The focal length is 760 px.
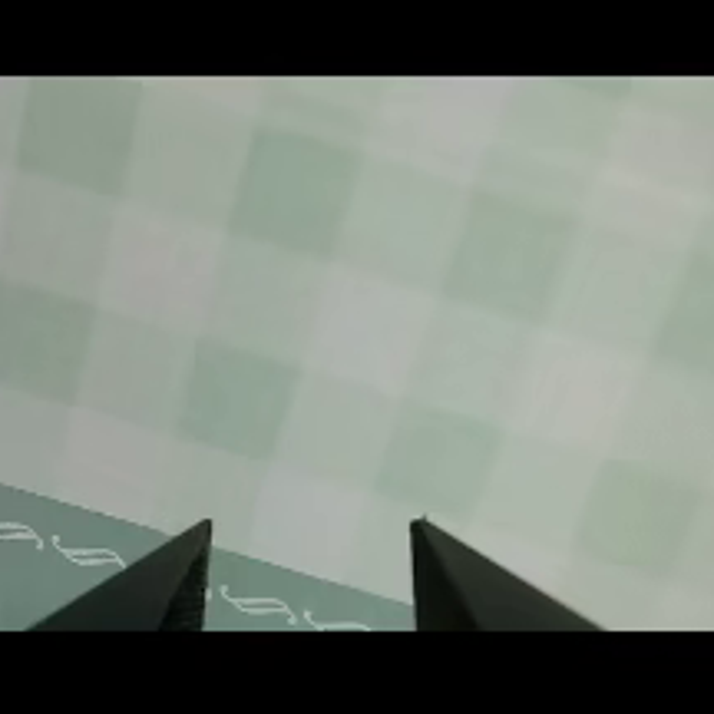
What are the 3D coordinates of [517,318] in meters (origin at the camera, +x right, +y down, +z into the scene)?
(0.058, -0.014, 0.279)

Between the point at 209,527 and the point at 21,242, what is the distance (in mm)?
148

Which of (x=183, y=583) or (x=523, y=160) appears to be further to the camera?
(x=523, y=160)

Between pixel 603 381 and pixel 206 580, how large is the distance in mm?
168

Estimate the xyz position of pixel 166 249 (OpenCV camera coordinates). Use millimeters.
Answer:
(-69, -39, 273)

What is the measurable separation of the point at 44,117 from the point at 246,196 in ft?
0.247

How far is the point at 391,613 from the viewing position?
0.299 metres

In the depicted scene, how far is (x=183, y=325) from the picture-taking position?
278 millimetres

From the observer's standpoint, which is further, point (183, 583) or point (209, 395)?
point (209, 395)

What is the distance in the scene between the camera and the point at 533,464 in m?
0.289

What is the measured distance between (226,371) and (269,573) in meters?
0.083

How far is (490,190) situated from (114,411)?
160mm

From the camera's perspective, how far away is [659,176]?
27.1cm

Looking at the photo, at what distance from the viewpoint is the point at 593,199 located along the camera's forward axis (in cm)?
27.2

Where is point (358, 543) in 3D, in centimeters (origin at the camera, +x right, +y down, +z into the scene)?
(0.1, 7.3, 29.4)

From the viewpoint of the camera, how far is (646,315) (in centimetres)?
27.9

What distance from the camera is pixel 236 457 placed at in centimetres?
28.7

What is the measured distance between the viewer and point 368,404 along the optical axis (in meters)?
0.284

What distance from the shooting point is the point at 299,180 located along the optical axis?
0.269 meters

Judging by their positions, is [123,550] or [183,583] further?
[123,550]
